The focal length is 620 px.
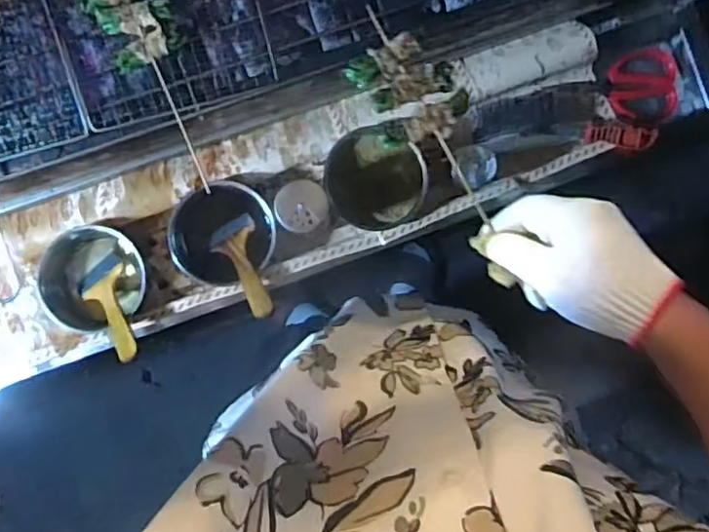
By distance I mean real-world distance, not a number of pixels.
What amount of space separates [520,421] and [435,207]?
509 millimetres

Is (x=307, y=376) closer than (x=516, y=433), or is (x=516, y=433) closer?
(x=516, y=433)

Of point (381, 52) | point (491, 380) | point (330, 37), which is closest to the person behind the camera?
point (491, 380)

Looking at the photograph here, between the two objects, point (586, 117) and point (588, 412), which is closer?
point (586, 117)

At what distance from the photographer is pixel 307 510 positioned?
340 millimetres

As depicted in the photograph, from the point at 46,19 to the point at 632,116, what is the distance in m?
0.747

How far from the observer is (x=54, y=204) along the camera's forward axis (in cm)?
80.8

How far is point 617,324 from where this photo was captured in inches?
16.51

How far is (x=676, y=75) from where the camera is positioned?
89.1cm

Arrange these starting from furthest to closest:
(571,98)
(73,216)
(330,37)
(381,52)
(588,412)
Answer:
1. (588,412)
2. (571,98)
3. (73,216)
4. (330,37)
5. (381,52)

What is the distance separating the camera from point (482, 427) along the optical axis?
36.1 cm

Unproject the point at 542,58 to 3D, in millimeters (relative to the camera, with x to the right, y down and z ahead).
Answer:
(254, -280, 844)

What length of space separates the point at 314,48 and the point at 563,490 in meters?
0.572

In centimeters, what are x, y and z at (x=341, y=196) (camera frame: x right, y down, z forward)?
(-1.7, -9.1, 81.9)

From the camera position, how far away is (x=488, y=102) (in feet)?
2.817

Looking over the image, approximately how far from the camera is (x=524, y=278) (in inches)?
18.19

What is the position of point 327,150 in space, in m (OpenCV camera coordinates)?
(-0.036, -0.153, 0.828)

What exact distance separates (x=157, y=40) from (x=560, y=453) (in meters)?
0.527

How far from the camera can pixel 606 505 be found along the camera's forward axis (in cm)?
32.2

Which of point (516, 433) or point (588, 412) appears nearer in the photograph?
point (516, 433)

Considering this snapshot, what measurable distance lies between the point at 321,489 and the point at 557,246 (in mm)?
233

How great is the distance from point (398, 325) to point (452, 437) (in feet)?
0.519

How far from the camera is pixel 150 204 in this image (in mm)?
821
